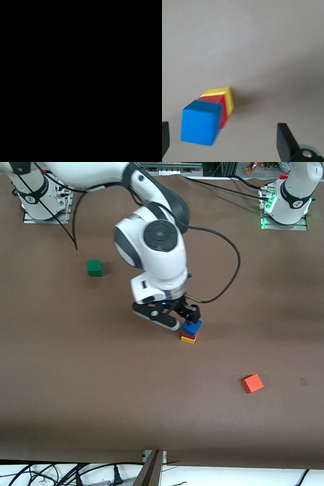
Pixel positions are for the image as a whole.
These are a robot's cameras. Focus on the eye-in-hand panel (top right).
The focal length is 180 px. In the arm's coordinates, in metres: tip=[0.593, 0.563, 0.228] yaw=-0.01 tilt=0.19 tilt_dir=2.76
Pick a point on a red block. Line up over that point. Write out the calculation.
Red block: pixel (224, 114)
Spot straight below the gripper: (249, 83)
Gap right in the image ≈ -0.037 m
Gap up in the image ≈ -0.040 m
Image right, in the arm's axes = (cos(yaw), sin(yaw)) = (cos(-0.01), sin(-0.01)) = (1.000, -0.010)
Image up, in the arm's axes = (-sin(yaw), cos(yaw)) = (0.010, 1.000)
Move = gap right * image right + gap up * image up = -0.037 * (1.000, -0.010) + (-0.040) * (0.010, 1.000) = (-0.037, -0.040) m
Goal = tip + move = (0.593, 0.563) + (-0.037, -0.040) = (0.556, 0.523) m
Length of the move = sqrt((-0.037)^2 + (-0.040)^2) = 0.054 m
Lined up already (within 0.02 m)? 0.054 >= 0.02, so no
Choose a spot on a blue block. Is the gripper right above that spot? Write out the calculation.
Blue block: pixel (200, 124)
Spot straight below the gripper: (249, 83)
Gap right in the image ≈ -0.054 m
Gap up in the image ≈ -0.032 m
Image right, in the arm's axes = (cos(yaw), sin(yaw)) = (cos(-0.01), sin(-0.01)) = (1.000, -0.010)
Image up, in the arm's axes = (-sin(yaw), cos(yaw)) = (0.010, 1.000)
Move = gap right * image right + gap up * image up = -0.054 * (1.000, -0.010) + (-0.032) * (0.010, 1.000) = (-0.054, -0.031) m
Goal = tip + move = (0.593, 0.563) + (-0.054, -0.031) = (0.539, 0.532) m
Length of the move = sqrt((-0.054)^2 + (-0.031)^2) = 0.062 m
Lined up (within 0.02 m)? 0.062 >= 0.02, so no
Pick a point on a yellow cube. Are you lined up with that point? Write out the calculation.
Yellow cube: pixel (226, 95)
Spot straight below the gripper: (249, 83)
Gap right in the image ≈ -0.042 m
Gap up in the image ≈ -0.016 m
Image right, in the arm's axes = (cos(yaw), sin(yaw)) = (cos(-0.01), sin(-0.01)) = (1.000, -0.010)
Image up, in the arm's axes = (-sin(yaw), cos(yaw)) = (0.010, 1.000)
Move = gap right * image right + gap up * image up = -0.042 * (1.000, -0.010) + (-0.016) * (0.010, 1.000) = (-0.042, -0.016) m
Goal = tip + move = (0.593, 0.563) + (-0.042, -0.016) = (0.551, 0.547) m
Length of the move = sqrt((-0.042)^2 + (-0.016)^2) = 0.045 m
Lined up (within 0.02 m)? 0.045 >= 0.02, so no
